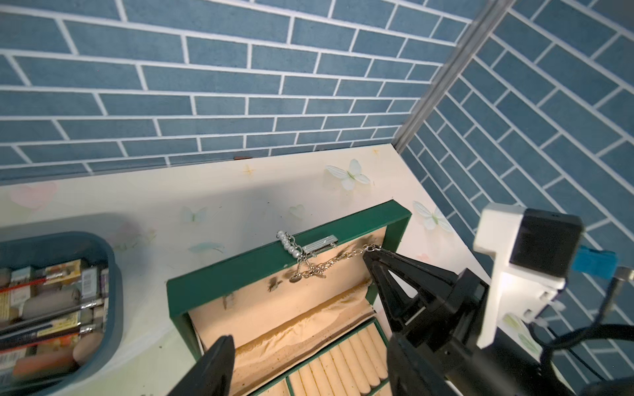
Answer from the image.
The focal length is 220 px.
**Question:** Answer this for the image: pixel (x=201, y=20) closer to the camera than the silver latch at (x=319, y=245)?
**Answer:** Nope

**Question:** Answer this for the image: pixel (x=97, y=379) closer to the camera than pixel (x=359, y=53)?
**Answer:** Yep

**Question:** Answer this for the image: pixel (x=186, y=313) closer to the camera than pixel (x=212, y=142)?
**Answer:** Yep

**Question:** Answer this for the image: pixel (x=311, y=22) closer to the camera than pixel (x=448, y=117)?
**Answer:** Yep

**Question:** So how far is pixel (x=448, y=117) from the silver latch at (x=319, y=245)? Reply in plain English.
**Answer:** Somewhere around 0.575 m.

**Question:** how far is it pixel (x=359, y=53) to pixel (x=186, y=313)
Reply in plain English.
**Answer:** Estimated: 0.473 m.

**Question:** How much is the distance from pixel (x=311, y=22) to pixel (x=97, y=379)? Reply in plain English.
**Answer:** About 0.533 m apart.

